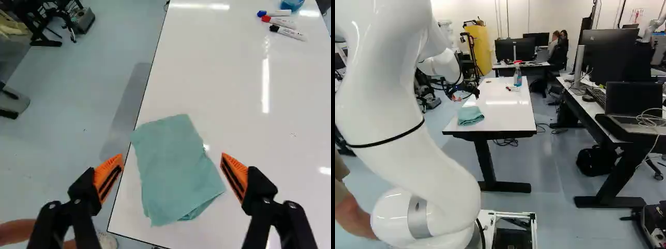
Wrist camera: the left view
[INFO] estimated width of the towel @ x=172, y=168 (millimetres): 173
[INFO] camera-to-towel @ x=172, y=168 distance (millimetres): 285
